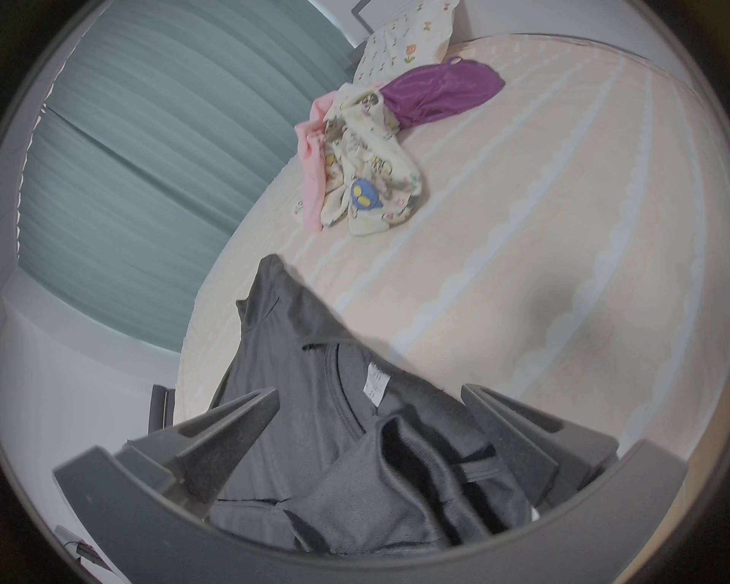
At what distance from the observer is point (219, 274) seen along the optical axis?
0.781m

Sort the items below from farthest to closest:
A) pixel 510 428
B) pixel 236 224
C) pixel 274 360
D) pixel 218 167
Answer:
pixel 236 224, pixel 218 167, pixel 274 360, pixel 510 428

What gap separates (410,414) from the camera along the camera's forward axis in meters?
0.120

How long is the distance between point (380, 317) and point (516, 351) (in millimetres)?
107

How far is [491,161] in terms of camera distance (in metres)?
0.159

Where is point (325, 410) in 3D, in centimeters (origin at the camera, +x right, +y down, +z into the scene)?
(-3.5, 10.4, 15.8)

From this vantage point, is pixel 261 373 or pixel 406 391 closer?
pixel 406 391

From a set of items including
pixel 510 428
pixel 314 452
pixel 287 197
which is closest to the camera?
pixel 510 428

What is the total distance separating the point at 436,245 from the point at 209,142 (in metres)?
1.608

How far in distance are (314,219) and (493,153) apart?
0.250 meters

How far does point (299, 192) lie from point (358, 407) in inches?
20.43

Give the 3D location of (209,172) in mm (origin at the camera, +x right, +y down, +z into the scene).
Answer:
(-1071, -831, 1002)

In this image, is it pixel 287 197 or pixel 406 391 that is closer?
pixel 406 391

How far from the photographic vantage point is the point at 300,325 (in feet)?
0.642

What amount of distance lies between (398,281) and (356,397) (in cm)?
10.7

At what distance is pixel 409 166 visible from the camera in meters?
0.173

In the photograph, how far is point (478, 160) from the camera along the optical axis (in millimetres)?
169

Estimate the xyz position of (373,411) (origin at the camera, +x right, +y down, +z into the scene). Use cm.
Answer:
(0.7, 9.2, 13.9)

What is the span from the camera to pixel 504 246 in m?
0.127

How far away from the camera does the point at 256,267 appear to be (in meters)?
0.442

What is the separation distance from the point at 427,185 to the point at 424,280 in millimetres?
119

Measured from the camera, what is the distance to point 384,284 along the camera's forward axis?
7.20 inches

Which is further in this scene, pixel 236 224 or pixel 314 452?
pixel 236 224
